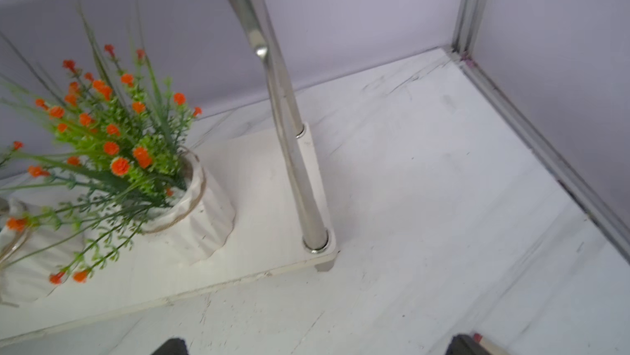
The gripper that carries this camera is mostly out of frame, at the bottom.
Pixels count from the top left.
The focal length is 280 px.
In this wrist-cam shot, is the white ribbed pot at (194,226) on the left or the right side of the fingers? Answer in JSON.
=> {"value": "left"}
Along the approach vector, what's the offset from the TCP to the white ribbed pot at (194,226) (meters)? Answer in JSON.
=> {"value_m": 0.167}
